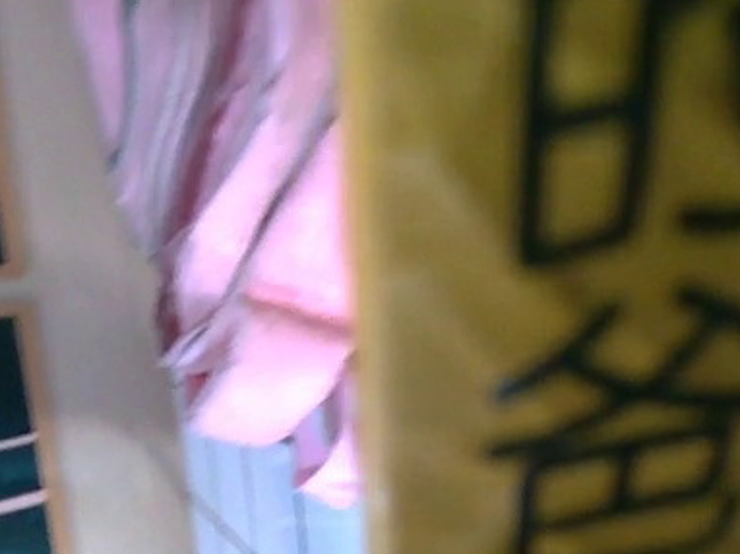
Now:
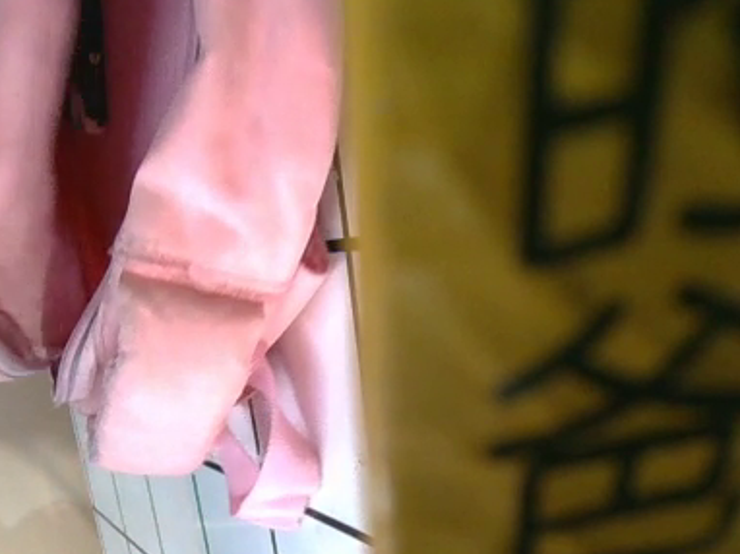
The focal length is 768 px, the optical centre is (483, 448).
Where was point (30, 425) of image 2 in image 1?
[136, 408]
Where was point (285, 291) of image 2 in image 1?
hidden
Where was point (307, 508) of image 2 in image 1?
hidden
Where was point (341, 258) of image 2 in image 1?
hidden
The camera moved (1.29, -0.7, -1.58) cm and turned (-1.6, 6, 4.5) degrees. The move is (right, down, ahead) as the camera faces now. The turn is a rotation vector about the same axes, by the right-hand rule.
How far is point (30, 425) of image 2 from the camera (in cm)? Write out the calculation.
Same point in image 1: (136, 408)
Lens distortion: small
With the camera's turn undone = (136, 408) rotated by (1.6, -6, -4.5) degrees = (30, 416)
Disparity in y = 416 − 425 = -9 px, too small to triangulate
Depth ≈ 69.7 cm
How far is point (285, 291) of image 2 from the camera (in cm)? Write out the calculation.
Same point in image 1: hidden, so can't triangulate
Depth ≈ 24.6 cm
